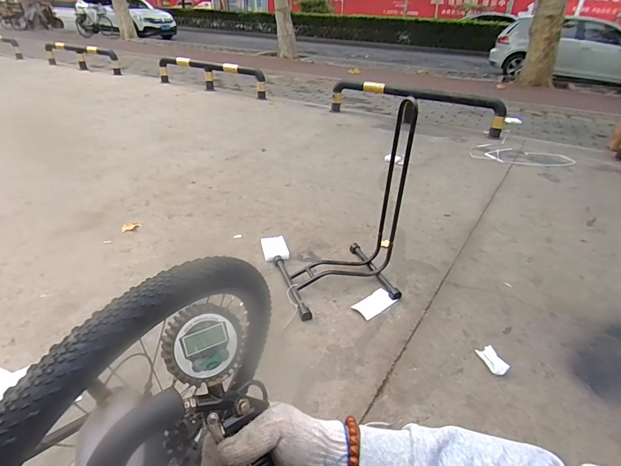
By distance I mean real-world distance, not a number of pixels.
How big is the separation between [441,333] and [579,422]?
0.454 metres

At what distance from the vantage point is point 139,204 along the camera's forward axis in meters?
2.149

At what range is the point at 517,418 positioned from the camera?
1061 millimetres

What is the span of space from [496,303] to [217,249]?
1.276 m

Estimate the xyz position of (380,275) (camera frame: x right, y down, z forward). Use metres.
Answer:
(0.316, 0.190, 1.589)

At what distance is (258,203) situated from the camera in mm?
2197

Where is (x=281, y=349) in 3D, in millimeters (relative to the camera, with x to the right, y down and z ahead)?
(-100, 405, 1229)

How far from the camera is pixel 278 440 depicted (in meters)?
0.337

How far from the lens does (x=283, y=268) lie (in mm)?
1608

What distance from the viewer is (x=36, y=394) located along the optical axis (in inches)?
13.44

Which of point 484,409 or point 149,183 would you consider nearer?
point 484,409

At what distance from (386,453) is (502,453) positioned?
0.118 meters

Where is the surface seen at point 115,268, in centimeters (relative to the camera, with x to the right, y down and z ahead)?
(-88.1, 16.0, 159.3)

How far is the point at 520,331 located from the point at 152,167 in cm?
252.8

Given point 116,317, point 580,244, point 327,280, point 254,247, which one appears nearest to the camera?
point 116,317

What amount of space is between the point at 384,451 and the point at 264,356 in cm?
89.4

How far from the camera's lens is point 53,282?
147.9 centimetres

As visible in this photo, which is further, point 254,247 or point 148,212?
point 148,212

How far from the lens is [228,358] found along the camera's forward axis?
339 millimetres

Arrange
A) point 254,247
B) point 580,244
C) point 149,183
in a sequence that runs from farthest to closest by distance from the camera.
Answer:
point 149,183 → point 580,244 → point 254,247

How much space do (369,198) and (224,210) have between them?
91.5 centimetres

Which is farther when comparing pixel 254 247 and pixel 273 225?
pixel 273 225

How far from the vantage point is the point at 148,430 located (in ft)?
0.997
